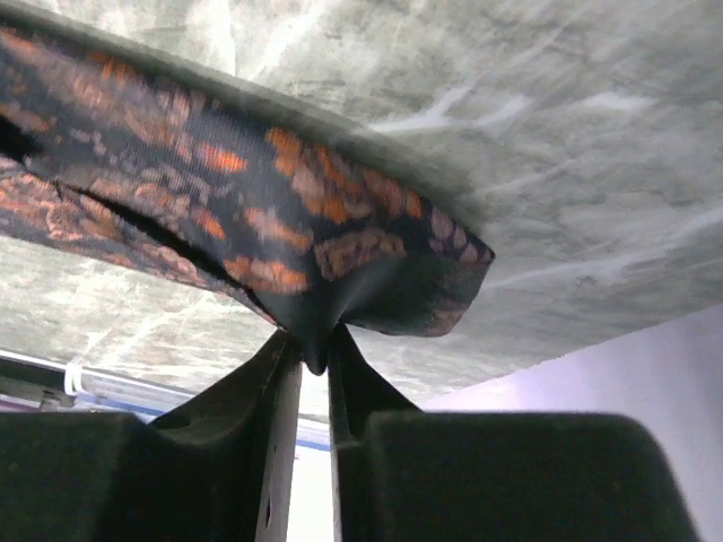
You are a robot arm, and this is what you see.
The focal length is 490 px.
Which sits closer to the camera, pixel 409,436 or pixel 458,159, in this frame?
pixel 409,436
Going by depth from the camera, is pixel 610,78 the nearer one relative to pixel 414,386? True or false?
true
For this image, determine the depth of pixel 277,32. I need it in cm.
6.3 cm
distance camera pixel 31,285
I need it in cm.
15.4 cm
Roughly how far is pixel 414,386 from pixel 277,32 in the actual scene? I need it in cm.
16.5 cm
please estimate depth for pixel 184,418
I need it in cm.
7.4 cm
how far apart pixel 458,159 and pixel 31,285
I need it in cm.
14.6 cm
Checking: how far is pixel 409,436 from pixel 610,78? I need it in cm.
5.6 cm
